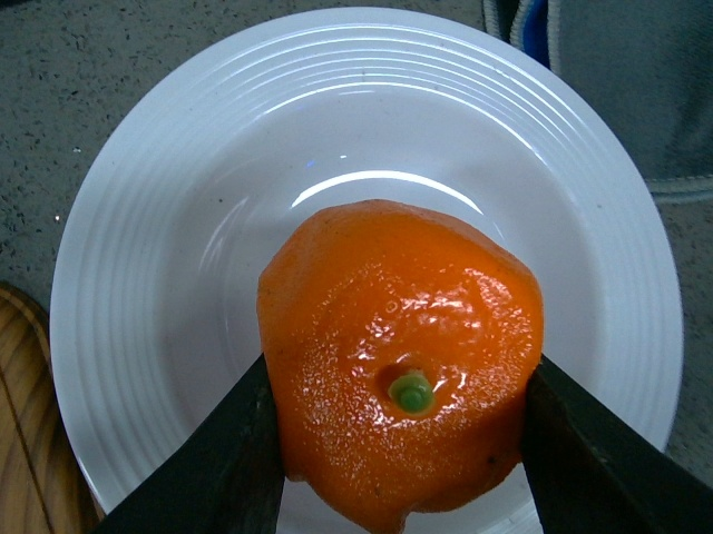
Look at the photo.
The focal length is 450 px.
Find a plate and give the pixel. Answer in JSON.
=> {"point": [167, 256]}
